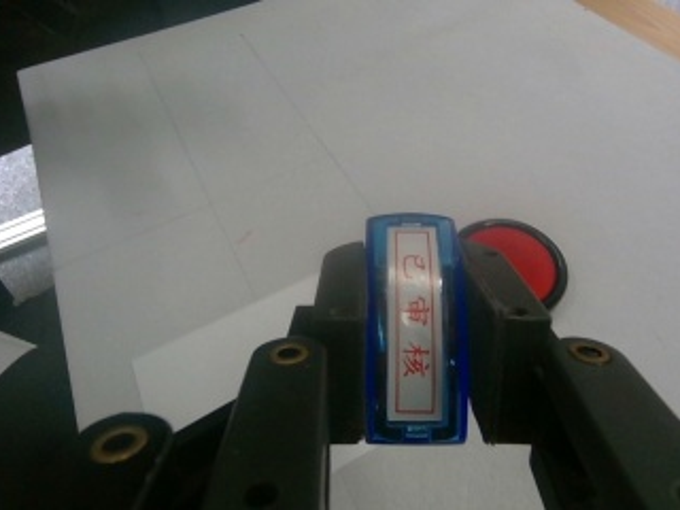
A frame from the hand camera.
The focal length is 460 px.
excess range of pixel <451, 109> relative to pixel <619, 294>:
4.2 inches
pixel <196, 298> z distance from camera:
11.2 inches
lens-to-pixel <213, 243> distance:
12.1 inches
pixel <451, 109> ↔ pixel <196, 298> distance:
9.3 inches
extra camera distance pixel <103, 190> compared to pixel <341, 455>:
4.9 inches
